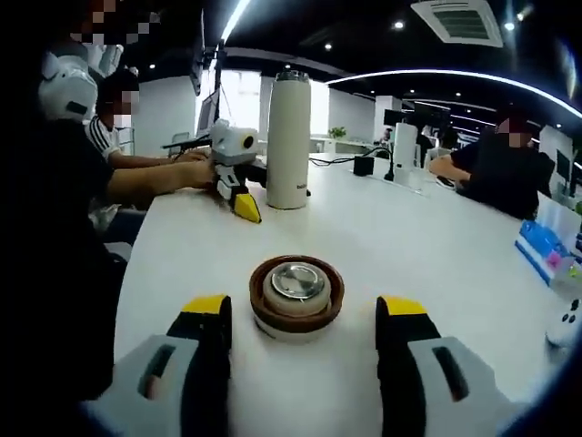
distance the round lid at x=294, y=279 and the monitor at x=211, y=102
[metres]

1.014

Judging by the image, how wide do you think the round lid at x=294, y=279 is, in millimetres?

31

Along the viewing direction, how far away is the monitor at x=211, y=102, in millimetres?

787

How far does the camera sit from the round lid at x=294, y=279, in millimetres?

110

